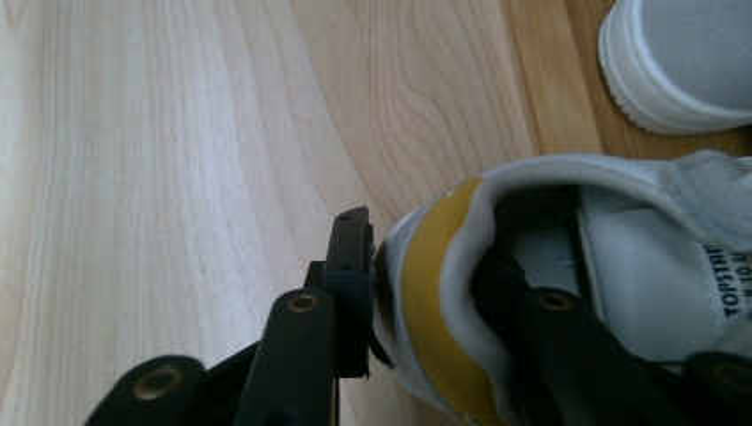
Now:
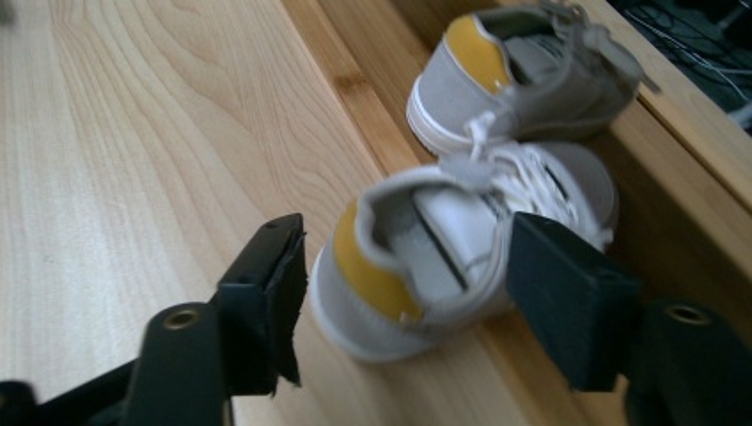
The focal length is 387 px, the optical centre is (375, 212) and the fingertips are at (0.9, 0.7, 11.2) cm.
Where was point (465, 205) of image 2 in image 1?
[667, 248]
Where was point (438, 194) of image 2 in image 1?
[624, 211]
